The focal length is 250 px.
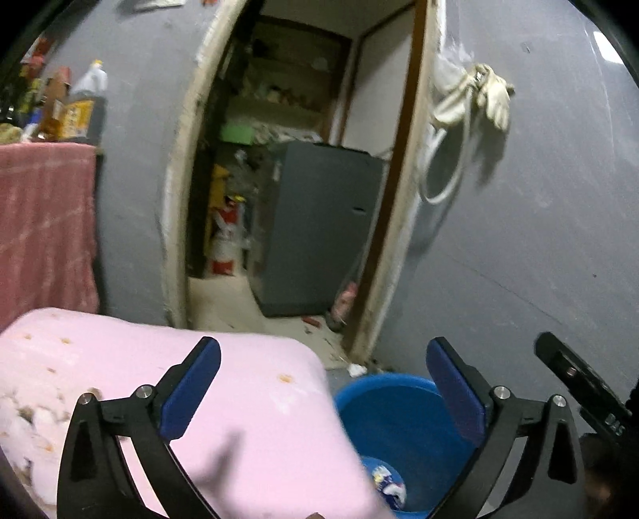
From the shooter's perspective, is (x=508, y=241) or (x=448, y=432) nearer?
(x=448, y=432)

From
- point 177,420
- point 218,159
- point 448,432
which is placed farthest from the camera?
point 218,159

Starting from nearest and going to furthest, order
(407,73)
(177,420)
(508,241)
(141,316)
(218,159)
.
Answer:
(177,420) → (508,241) → (141,316) → (407,73) → (218,159)

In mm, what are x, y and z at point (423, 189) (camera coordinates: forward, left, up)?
(636, -296, 228)

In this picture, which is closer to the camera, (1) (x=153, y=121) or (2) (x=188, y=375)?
(2) (x=188, y=375)

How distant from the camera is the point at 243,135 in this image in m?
1.445

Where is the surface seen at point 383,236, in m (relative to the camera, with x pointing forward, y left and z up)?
(0.861, -0.224, 0.116)

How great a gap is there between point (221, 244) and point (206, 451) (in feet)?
4.794

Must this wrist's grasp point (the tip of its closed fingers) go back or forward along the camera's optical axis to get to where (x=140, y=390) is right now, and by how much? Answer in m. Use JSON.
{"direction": "back", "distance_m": 0.070}

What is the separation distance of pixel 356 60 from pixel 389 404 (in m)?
2.162

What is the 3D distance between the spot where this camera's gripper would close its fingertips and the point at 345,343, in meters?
0.983

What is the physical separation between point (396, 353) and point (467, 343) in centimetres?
36.1

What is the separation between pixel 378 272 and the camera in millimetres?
882

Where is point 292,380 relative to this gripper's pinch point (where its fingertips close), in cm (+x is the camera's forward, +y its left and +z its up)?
(10.1, 2.9, -7.9)

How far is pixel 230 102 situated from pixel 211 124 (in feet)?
1.629

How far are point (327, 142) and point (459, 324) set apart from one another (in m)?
1.595

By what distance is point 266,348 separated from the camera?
0.908 feet

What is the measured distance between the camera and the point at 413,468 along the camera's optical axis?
37.3cm

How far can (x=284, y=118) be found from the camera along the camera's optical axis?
162.3 centimetres

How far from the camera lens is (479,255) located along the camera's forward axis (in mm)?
626

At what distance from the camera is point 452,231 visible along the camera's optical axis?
0.728 m

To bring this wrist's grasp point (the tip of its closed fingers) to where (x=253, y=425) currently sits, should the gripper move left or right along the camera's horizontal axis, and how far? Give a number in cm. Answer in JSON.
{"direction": "left", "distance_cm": 5.6}

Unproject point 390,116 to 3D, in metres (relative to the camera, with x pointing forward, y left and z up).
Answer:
(1.084, -0.369, 0.810)

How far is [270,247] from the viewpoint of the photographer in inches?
41.03

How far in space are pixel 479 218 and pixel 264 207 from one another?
3.089ft

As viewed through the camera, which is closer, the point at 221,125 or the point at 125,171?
the point at 125,171

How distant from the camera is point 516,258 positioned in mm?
503
